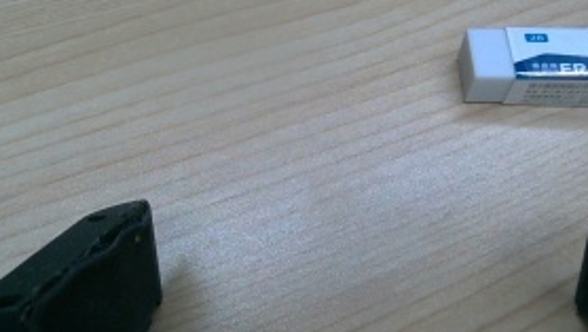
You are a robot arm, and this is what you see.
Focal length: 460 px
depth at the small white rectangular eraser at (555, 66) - 11.2 cm
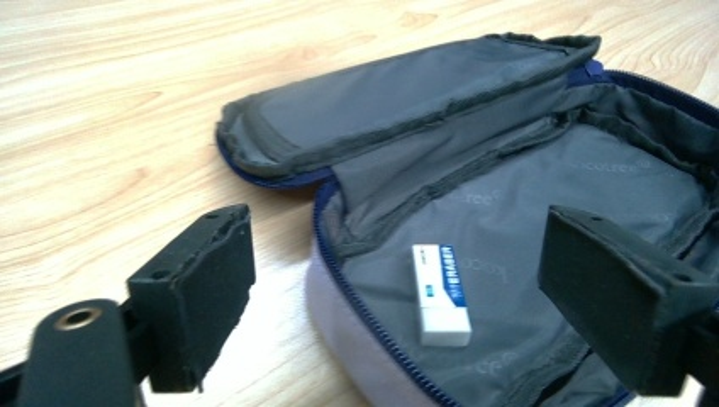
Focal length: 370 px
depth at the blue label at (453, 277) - 15.3 cm
